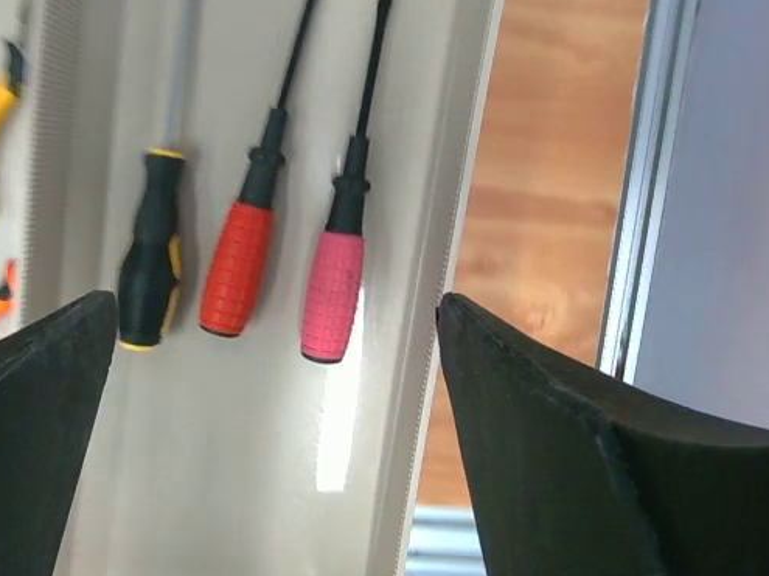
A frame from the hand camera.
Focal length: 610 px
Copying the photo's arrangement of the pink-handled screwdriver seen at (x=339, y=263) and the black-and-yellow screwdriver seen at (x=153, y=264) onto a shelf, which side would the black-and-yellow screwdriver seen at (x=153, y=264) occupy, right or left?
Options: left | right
left
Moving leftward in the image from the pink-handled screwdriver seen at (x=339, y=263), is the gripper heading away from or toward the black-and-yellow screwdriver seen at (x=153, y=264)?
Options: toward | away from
toward
